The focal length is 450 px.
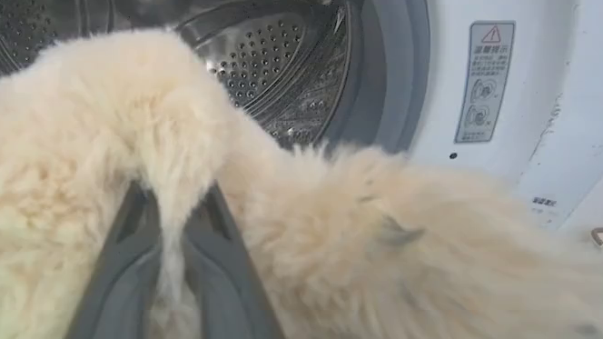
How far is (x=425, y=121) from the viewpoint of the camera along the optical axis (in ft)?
1.017

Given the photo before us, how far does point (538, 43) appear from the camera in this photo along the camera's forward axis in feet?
0.943

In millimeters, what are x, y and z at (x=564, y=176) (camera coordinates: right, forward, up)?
(168, 339, -4)

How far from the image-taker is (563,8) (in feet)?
0.887

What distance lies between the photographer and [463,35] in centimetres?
27.9

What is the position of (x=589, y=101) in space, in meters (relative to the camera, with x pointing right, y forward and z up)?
(0.168, 0.307, 0.041)

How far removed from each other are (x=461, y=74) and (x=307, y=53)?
379 mm

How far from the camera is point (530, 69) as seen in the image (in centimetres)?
29.8

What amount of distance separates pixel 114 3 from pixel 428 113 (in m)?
0.435

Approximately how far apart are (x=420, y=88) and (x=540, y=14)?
2.89 inches

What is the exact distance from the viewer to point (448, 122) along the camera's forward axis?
0.313 metres

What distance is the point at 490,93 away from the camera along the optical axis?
30.7cm

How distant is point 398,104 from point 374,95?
0.054 feet

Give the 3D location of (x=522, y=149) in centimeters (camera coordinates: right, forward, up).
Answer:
(13.7, 32.4, 1.3)

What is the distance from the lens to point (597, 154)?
335 mm

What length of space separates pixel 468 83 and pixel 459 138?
0.040 metres

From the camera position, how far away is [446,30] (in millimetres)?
274
